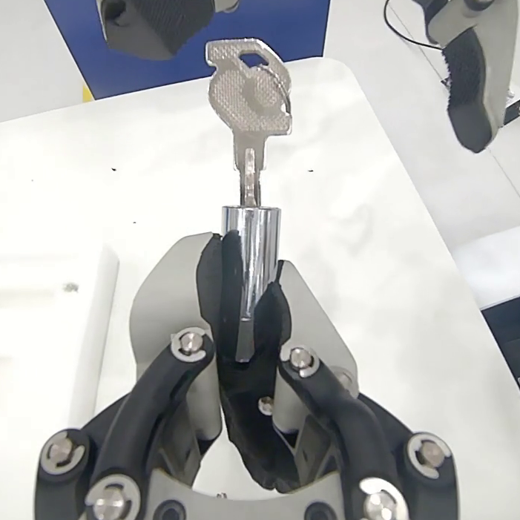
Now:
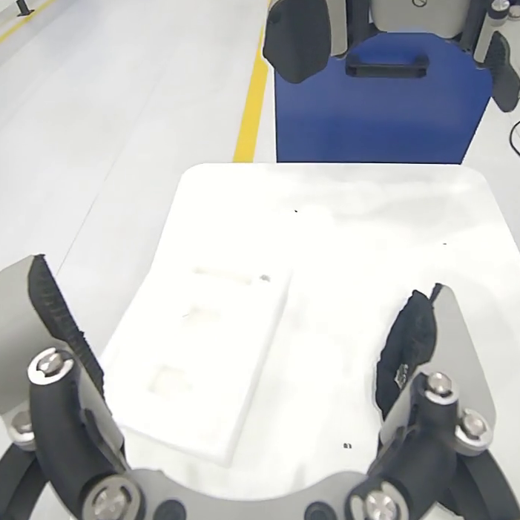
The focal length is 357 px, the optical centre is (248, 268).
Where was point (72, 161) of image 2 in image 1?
out of view
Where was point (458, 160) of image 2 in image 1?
[319, 51]
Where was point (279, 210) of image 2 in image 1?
[91, 172]
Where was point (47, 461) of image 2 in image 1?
on the gripper
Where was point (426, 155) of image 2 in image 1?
[277, 51]
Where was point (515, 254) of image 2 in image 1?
[395, 164]
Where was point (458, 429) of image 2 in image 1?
on the gripper
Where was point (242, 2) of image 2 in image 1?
out of view
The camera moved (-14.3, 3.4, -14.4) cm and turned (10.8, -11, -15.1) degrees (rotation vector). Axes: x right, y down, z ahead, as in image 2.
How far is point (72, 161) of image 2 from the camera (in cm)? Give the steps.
Match in image 1: out of view, so can't triangulate
Depth ≈ 184.5 cm
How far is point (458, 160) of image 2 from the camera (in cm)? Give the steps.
Match in image 1: (319, 51)
Lens distortion: too large to triangulate
Depth ≈ 75.6 cm
